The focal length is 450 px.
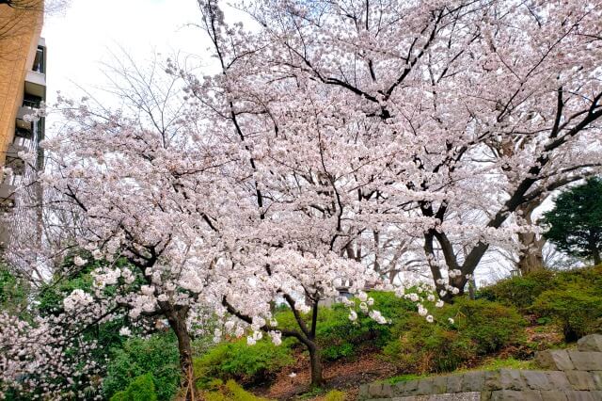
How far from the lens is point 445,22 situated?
29.3ft

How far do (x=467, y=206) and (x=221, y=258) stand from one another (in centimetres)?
779

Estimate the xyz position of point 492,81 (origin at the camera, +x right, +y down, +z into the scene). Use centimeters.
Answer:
(362, -225, 852)

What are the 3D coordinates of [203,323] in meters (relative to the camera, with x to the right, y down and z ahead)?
(-2.60, 3.27, 12.02)

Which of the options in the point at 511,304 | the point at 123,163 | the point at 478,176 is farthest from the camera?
the point at 478,176

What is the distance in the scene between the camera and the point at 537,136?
11.9 metres

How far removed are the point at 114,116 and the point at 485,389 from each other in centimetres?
643

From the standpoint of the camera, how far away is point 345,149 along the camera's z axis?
653cm

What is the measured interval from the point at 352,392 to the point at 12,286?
984 cm

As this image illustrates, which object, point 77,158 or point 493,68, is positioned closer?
point 77,158

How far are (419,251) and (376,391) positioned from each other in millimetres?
8580

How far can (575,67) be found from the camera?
7949 mm

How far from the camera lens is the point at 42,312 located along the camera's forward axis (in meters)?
11.6

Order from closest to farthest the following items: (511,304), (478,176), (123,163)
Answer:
(123,163) → (511,304) → (478,176)

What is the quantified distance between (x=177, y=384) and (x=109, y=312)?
2.98m

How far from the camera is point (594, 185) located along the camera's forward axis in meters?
13.4

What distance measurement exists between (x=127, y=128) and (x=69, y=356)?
22.3 ft

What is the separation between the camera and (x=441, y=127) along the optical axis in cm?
925

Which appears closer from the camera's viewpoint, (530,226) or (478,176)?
(530,226)

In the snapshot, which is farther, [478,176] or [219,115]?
[478,176]

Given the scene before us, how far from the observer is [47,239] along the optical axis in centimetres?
1408

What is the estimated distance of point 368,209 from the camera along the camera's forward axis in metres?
7.07

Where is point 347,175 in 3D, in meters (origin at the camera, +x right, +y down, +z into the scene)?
(0.72, -0.38, 6.94)
